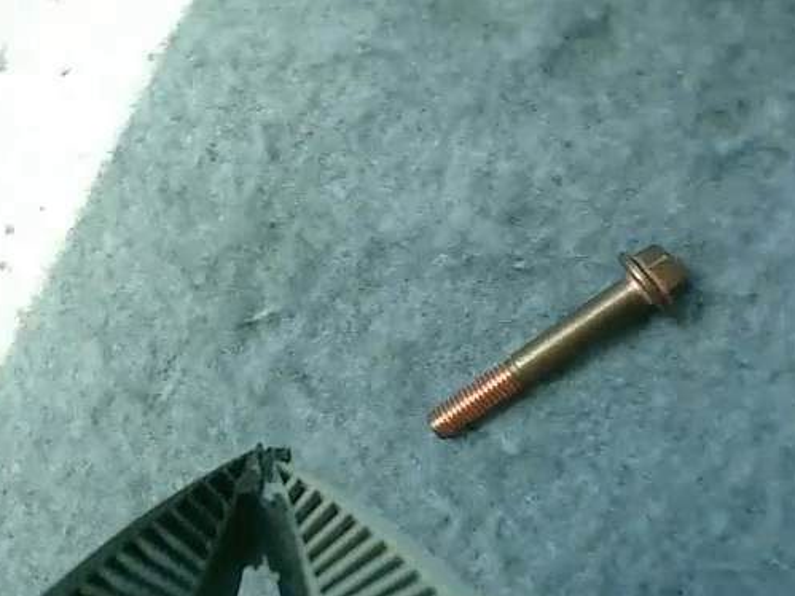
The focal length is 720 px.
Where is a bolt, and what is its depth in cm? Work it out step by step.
Pixel: (560, 341)
Opposite edges: (431, 411), (681, 260)
Size in pixels = sqrt((681 - 431)**2 + (411 - 260)**2) = 292 px
Physical size ~ 7.5 cm
Depth = focal length * physical size / size in pixels = 720 * 7.5 / 292 = 18.5 cm
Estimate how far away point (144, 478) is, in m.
0.246
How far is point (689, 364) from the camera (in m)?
0.187
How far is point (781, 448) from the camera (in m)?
0.180
